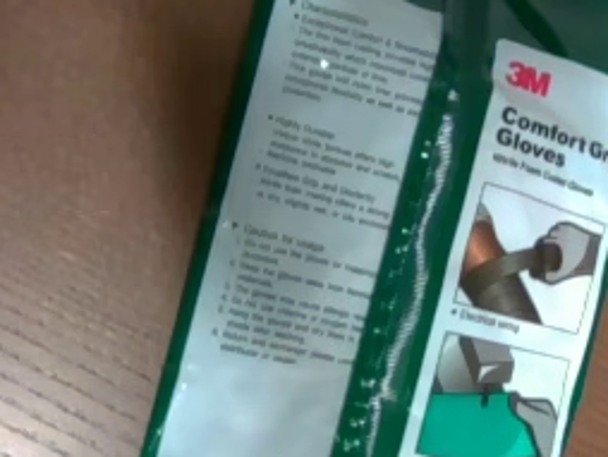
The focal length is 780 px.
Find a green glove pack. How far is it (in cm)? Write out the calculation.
Pixel: (453, 68)
Edge pixels: (194, 260), (586, 361)
Size in pixels = √((586 − 194)² + (361 − 260)²) = 405 px
Actual size ≈ 13.2 cm
Depth = focal length × actual size ÷ size in pixels = 780 × 13.2 ÷ 405 = 25.4 cm
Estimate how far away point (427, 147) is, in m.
0.239
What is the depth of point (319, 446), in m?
0.234
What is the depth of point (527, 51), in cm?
24.9
